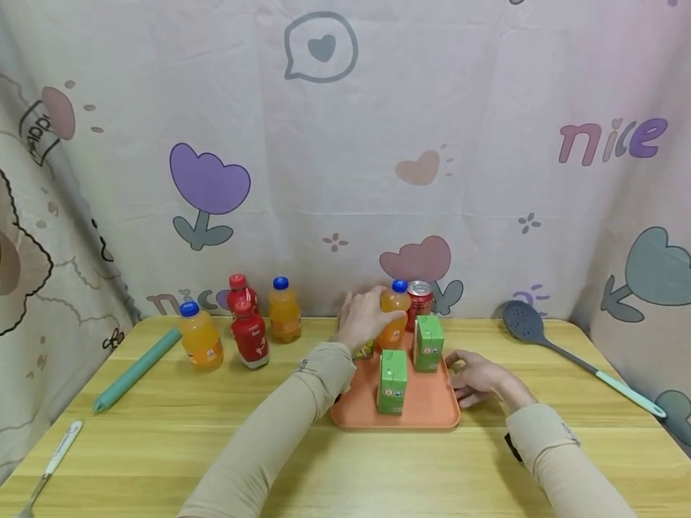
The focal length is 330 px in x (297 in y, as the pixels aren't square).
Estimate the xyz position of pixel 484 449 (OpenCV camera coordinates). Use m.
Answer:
(0.213, 0.325, 0.506)

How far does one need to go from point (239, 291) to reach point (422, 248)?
0.38m

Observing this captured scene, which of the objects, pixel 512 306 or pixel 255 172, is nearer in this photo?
pixel 255 172

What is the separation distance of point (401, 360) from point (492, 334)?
0.30 metres

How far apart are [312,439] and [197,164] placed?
0.54m

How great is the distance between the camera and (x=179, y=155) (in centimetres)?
57.4

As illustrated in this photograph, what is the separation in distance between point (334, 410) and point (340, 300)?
0.887 ft

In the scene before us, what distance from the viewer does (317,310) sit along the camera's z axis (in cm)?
79.2

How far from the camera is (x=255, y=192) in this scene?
601 millimetres

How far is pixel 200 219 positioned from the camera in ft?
2.10

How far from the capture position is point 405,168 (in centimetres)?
58.3

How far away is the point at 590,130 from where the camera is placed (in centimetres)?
53.0

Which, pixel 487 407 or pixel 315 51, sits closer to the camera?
pixel 315 51

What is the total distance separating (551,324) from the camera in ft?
2.43

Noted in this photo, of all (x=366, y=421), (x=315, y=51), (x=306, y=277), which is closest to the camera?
(x=315, y=51)

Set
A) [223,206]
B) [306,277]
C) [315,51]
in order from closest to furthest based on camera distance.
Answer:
1. [315,51]
2. [223,206]
3. [306,277]

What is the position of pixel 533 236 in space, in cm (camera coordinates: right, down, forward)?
(37.9, -5.1, 66.3)

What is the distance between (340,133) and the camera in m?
0.54

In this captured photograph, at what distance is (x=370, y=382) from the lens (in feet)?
2.01

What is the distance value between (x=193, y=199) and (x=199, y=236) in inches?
3.43

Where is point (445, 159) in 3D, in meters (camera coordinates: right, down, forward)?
(0.175, -0.193, 0.577)

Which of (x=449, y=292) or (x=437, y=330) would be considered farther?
(x=449, y=292)

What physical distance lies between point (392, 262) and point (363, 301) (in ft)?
0.53
